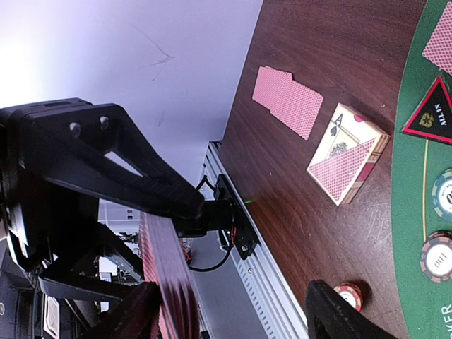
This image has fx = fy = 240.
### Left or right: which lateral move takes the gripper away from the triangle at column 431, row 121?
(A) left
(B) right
A

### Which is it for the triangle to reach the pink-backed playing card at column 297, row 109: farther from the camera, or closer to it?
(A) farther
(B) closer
A

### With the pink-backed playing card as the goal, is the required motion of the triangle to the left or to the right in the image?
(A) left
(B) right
A

